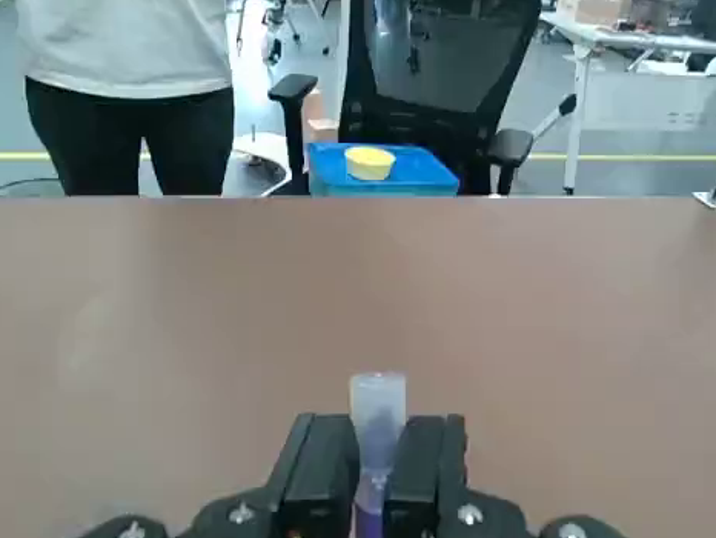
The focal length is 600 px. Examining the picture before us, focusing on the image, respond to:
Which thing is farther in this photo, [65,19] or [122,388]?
[65,19]

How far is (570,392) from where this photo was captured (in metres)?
0.52

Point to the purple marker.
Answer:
(374, 460)

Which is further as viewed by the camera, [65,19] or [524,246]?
[65,19]

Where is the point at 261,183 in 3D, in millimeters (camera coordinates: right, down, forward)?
(-402, -364, 2567)

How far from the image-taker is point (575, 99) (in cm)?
243.0

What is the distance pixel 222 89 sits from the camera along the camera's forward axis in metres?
1.26

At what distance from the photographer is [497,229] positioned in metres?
0.77

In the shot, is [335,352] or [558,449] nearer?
[558,449]

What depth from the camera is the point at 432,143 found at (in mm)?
1609

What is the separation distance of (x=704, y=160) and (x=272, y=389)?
11.542 feet

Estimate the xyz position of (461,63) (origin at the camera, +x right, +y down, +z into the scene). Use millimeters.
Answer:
(269, -532, 1511)

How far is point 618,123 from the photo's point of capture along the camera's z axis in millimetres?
2542

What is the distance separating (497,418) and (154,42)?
3.156 ft

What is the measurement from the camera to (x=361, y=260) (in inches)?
27.02

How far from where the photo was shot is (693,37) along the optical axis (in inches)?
91.78

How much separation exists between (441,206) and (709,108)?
7.812ft

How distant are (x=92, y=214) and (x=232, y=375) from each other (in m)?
0.34
